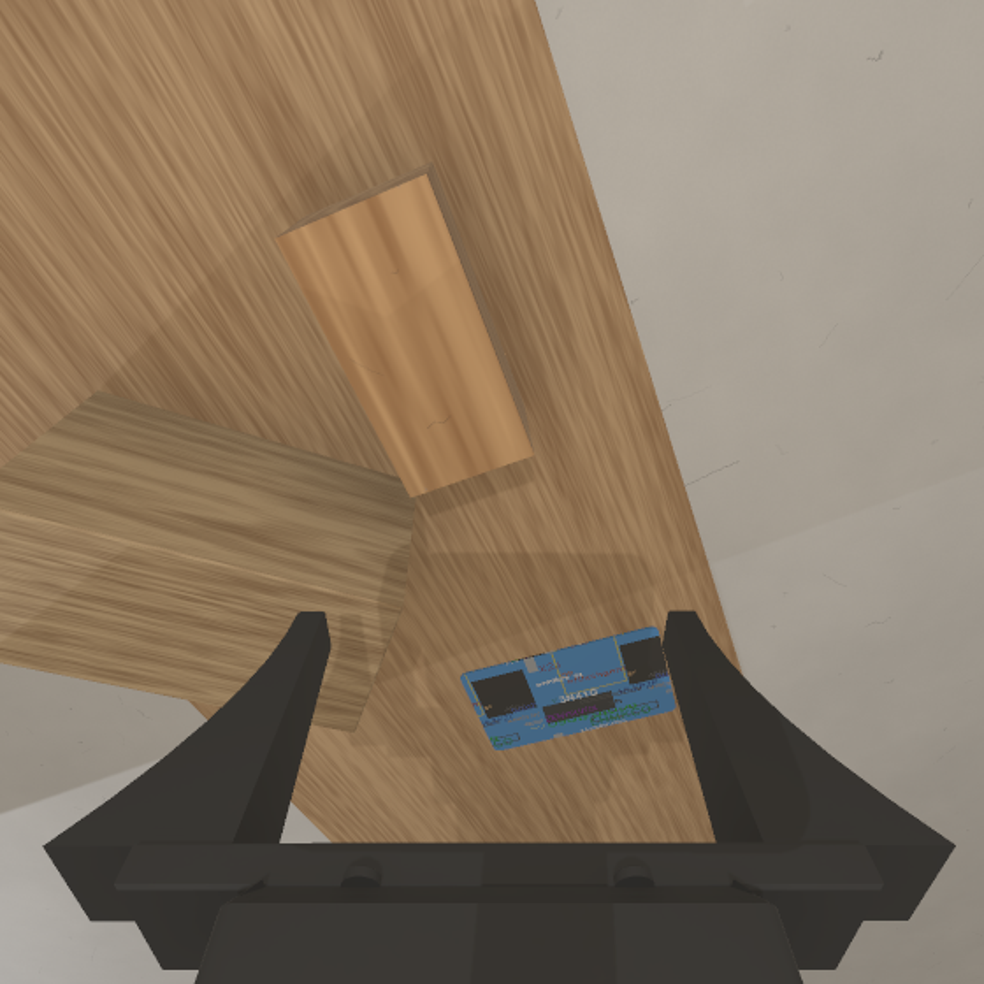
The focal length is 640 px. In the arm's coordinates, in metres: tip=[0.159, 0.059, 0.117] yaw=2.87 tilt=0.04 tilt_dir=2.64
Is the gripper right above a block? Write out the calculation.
Block: at (194, 556)
Where the gripper would land: (483, 433)
Gap right in the image: about -0.072 m
Gap up in the image: about 0.001 m
Image right, in the arm's axes = (cos(yaw), sin(yaw)) = (cos(2.87), sin(2.87)) = (-0.963, 0.268)
Image up, in the arm's axes = (-sin(yaw), cos(yaw)) = (-0.268, -0.963)
Move = gap right * image right + gap up * image up = -0.072 * (-0.963, 0.268) + 0.001 * (-0.268, -0.963) = (0.069, -0.020) m
New position = tip + move = (0.159, 0.059) + (0.069, -0.020) = (0.228, 0.039) m
Distance to move = sqrt(0.069^2 + (-0.020)^2) = 0.072 m
Lined up (within 0.02 m)? 0.072 >= 0.02, so no
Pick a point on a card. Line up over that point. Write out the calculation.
Card: at (571, 689)
Where the gripper would land: (483, 433)
Gap right in the image: about 0.037 m
Gap up in the image: about -0.126 m
Image right, in the arm's axes = (cos(yaw), sin(yaw)) = (cos(2.87), sin(2.87)) = (-0.963, 0.268)
Image up, in the arm's axes = (-sin(yaw), cos(yaw)) = (-0.268, -0.963)
Move = gap right * image right + gap up * image up = 0.037 * (-0.963, 0.268) + (-0.126) * (-0.268, -0.963) = (-0.002, 0.131) m
New position = tip + move = (0.159, 0.059) + (-0.002, 0.131) = (0.157, 0.190) m
Distance to move = sqrt((-0.002)^2 + 0.131^2) = 0.131 m
Lined up already (within 0.02 m)? 0.131 >= 0.02, so no
